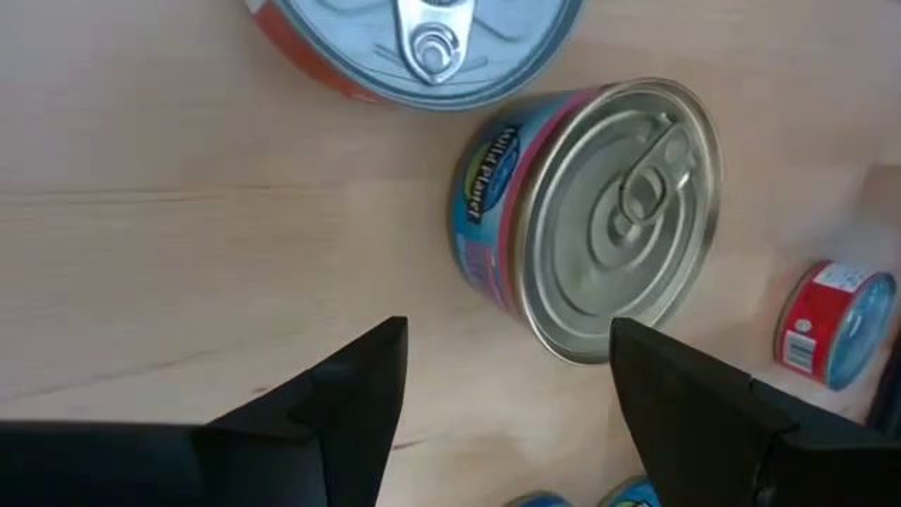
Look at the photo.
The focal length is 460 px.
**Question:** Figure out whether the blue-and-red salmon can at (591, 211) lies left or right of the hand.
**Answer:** right

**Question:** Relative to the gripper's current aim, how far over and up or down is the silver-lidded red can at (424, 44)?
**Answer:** left by 0.7 in; up by 2.6 in

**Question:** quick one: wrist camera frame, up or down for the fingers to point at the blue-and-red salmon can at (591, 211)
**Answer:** up

